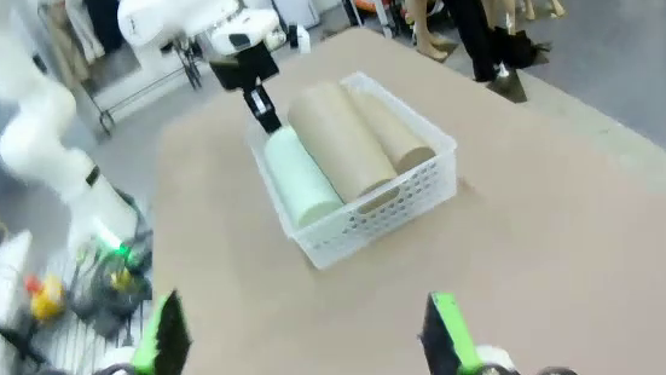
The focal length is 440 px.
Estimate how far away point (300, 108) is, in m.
0.533
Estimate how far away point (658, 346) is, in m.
0.257
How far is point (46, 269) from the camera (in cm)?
104.4
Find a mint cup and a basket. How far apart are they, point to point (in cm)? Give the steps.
Mint cup: at (301, 176), depth ≈ 52.1 cm
Basket: at (377, 223), depth ≈ 48.7 cm
Difference in the image plane ≈ 10.0 cm
Depth difference = 52.1 - 48.7 = 3.4 cm
Straight-line distance = √(difference in the image plane² + depth difference²) = √(10.0² + 3.4²) = 10.6 cm
